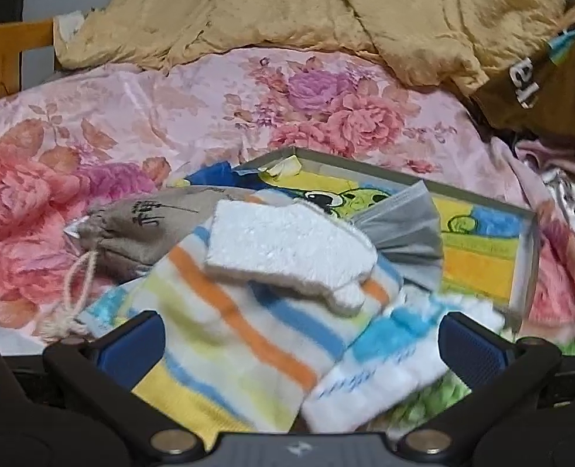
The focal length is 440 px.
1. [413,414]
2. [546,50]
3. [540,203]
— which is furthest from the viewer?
[546,50]

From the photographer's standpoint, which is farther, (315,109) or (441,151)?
(315,109)

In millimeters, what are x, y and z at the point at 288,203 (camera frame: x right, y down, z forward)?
(1, -19, 276)

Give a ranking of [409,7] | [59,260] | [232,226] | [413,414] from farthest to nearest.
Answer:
[409,7] → [59,260] → [232,226] → [413,414]

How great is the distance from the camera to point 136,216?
11.08 inches

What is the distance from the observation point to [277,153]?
59.1cm

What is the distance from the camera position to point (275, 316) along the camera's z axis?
9.52 inches

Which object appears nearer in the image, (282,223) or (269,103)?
(282,223)

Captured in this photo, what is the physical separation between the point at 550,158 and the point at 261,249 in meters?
0.568

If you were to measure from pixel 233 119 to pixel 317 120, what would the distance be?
0.148 meters

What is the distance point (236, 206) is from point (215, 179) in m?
0.240

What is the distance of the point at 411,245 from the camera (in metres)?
0.374

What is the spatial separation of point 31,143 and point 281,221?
33.0 centimetres

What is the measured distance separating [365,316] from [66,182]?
1.095ft

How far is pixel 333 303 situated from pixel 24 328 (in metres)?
0.208

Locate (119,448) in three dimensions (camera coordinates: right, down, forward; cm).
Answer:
(-2.4, 3.1, 5.3)

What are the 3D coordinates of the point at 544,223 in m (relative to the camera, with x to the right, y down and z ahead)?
(0.315, -0.009, 0.467)

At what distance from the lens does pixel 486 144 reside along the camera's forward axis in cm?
70.7

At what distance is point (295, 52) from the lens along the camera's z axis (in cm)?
83.7

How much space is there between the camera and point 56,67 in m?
0.771

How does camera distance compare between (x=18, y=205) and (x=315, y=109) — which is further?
(x=315, y=109)

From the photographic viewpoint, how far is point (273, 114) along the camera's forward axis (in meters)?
0.745

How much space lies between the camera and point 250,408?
20.7 centimetres
